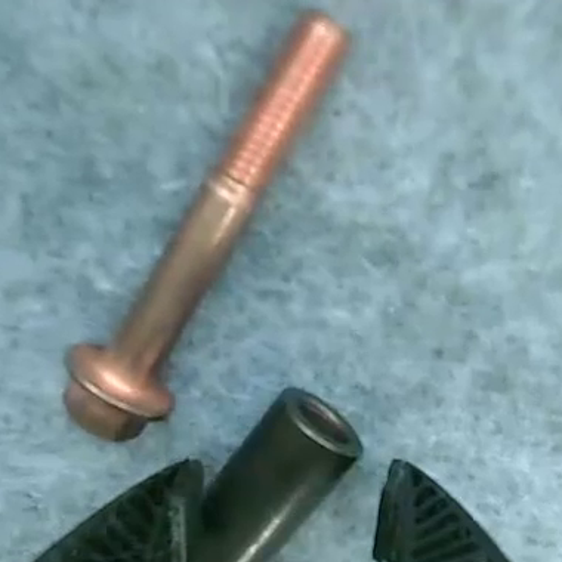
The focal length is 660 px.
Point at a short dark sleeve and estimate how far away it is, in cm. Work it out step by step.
Location: (280, 476)
Edges: (228, 460), (304, 520)
Size in the image = sqrt((304 - 228)**2 + (520 - 460)**2) = 97 px
True size ~ 1.7 cm
Distance from the camera = focal length * true size / size in the image = 660 * 1.7 / 97 = 11.6 cm
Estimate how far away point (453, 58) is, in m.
0.103
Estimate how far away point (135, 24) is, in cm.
10.4
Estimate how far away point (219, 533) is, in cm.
11.8
